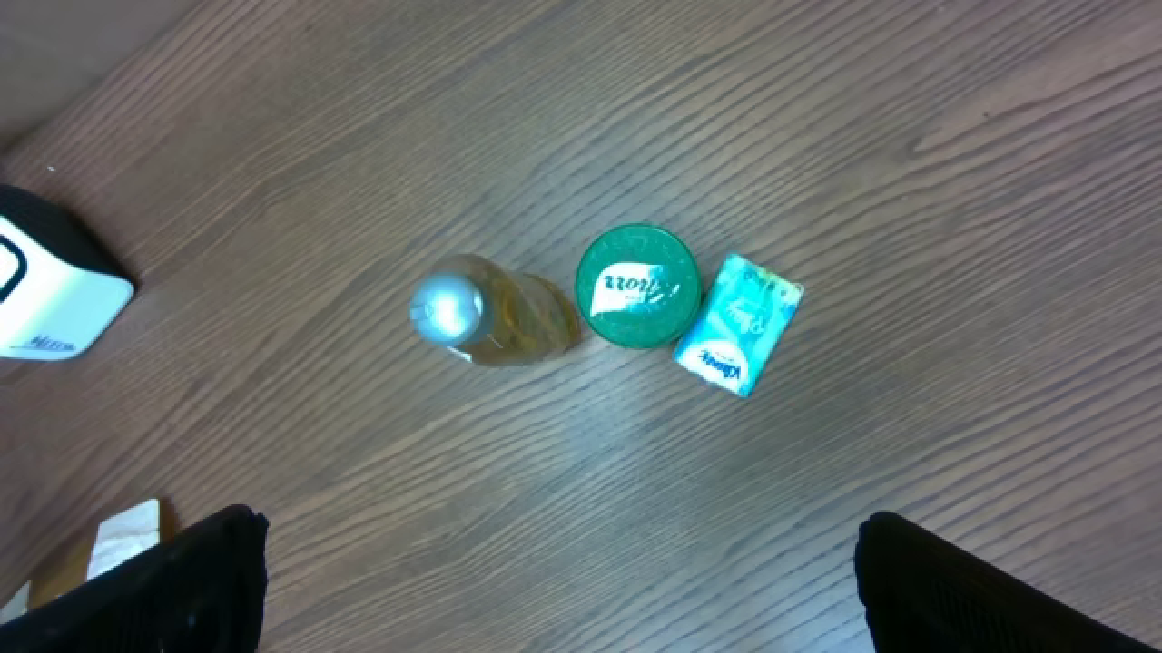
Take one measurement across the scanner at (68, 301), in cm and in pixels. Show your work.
Real size: about 11.8 cm
Endpoints: (68, 211), (68, 358)
Size in pixels = 358 - 211 = 147 px
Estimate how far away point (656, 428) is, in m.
0.383
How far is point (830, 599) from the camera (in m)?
0.362
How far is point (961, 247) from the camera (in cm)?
35.1
